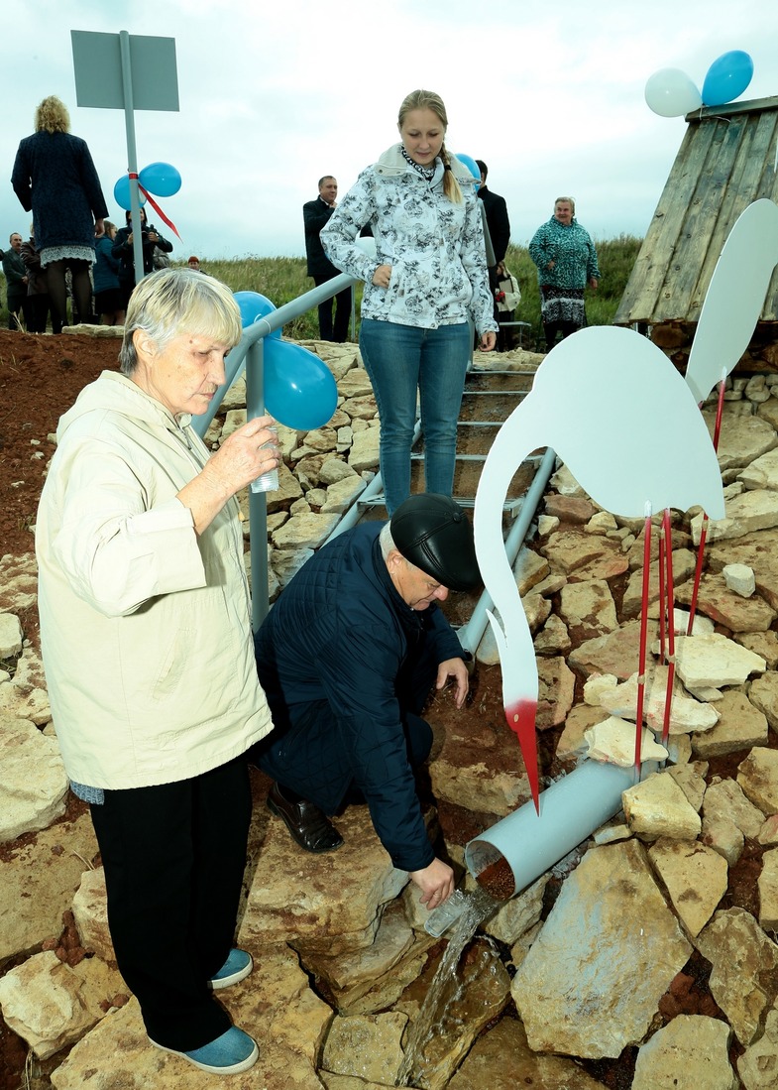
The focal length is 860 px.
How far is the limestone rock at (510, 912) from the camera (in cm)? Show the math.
Edges: (464, 879), (548, 879)
True span: about 25.8 cm
Span in pixels = 548 - 464 = 84 px
Depth = focal length * true span / span in pixels = 860 * 25.8 / 84 = 264.1 cm
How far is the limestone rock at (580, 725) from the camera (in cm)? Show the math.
Edges: (600, 706), (560, 761)
True span: about 23.5 cm
Span in pixels = sqrt((600 - 560)^2 + (761 - 706)^2) = 68 px
Depth = focal length * true span / span in pixels = 860 * 23.5 / 68 = 297.2 cm
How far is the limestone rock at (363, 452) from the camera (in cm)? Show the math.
Edges: (369, 427), (369, 470)
True span: about 26.0 cm
Span in pixels = 470 - 427 = 43 px
Depth = focal length * true span / span in pixels = 860 * 26.0 / 43 = 520.0 cm
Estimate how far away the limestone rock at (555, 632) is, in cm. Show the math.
Edges: (552, 614), (552, 655)
True span: about 16.5 cm
Span in pixels = 655 - 614 = 41 px
Depth = focal length * true span / span in pixels = 860 * 16.5 / 41 = 346.1 cm
